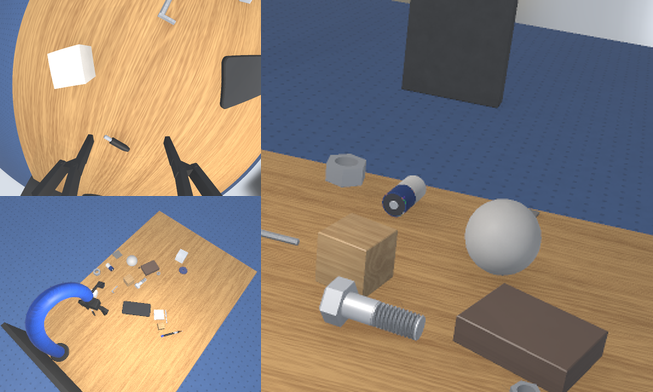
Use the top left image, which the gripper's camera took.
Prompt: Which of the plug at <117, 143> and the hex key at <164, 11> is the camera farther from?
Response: The plug.

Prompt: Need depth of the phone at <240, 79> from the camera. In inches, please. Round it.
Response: 5 in.

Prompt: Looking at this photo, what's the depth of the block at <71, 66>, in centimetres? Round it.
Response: 9 cm.

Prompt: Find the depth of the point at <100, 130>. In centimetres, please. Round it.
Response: 15 cm.

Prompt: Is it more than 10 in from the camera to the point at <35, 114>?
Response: No.

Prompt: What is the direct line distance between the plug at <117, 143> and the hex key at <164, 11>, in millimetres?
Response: 164 mm.

